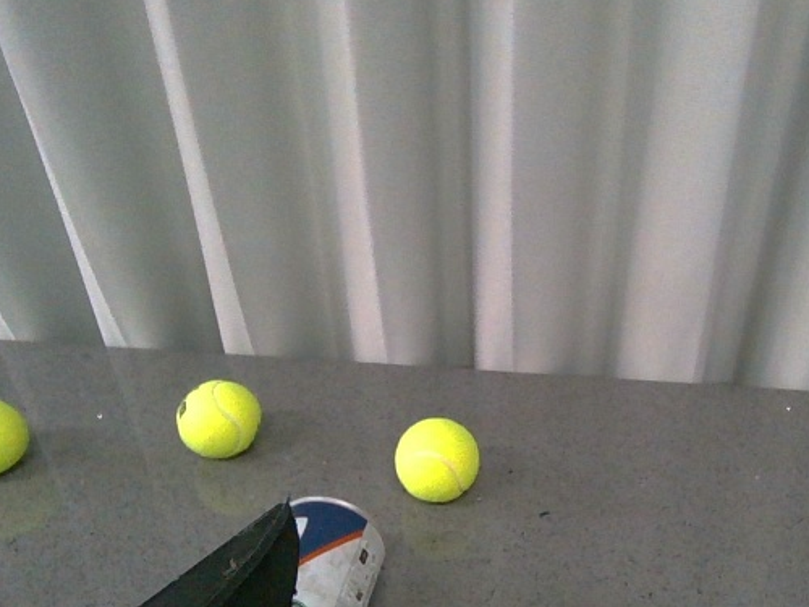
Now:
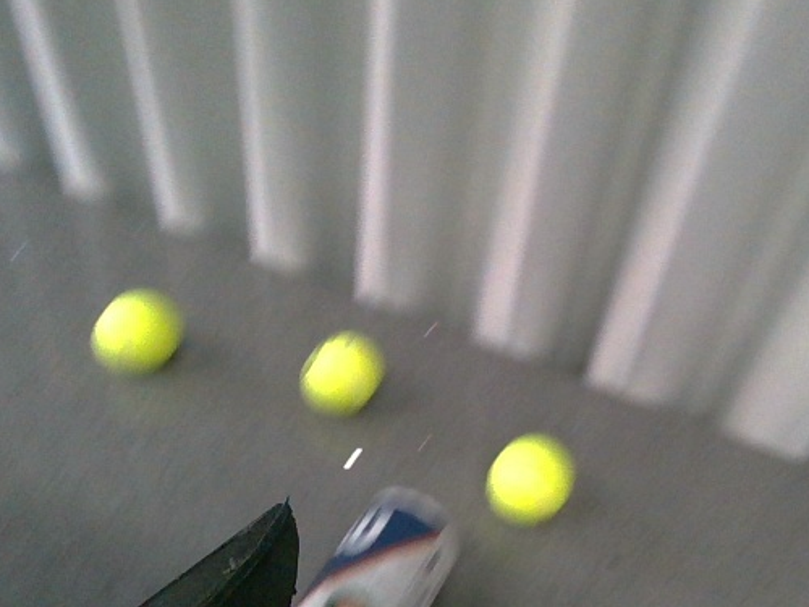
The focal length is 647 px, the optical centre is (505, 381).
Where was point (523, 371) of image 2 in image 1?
[411, 373]
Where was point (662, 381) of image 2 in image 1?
[548, 345]
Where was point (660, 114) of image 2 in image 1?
[466, 86]
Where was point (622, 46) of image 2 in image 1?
[411, 29]
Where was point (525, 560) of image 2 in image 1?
[454, 536]
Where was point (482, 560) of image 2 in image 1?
[411, 548]
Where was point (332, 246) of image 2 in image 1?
[187, 309]
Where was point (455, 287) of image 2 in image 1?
[323, 315]
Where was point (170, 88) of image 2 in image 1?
out of view
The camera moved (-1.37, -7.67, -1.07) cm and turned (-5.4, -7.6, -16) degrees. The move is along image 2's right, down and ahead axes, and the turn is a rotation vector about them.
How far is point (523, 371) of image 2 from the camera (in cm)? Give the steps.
In image 1: (411, 373)
Lens distortion: small
With the camera's turn undone = (411, 373) rotated by (5.4, 7.6, 16) degrees = (510, 299)
Parallax in y = 299 - 371 = -72 px
Pixels from centre = 299 - 381 = -82 px
Depth = (focal length · move down - pixels from centre · move ahead) / parallax = (647 · (-7.67) - (-82) · (-1.07)) / (-72) = (-4962.49 - 87.74) / (-72) = -5050.23 / (-72) = 70.1 cm
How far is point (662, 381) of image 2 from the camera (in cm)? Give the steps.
In image 1: (548, 345)
Lens distortion: small
With the camera's turn undone = (548, 345) rotated by (5.4, 7.6, 16) degrees = (652, 309)
Parallax in y = 309 - 381 = -72 px
Pixels from centre = 309 - 381 = -72 px
Depth = (focal length · move down - pixels from centre · move ahead) / parallax = (647 · (-7.67) - (-72) · (-1.07)) / (-72) = (-4962.49 - 77.04) / (-72) = -5039.53 / (-72) = 70.0 cm
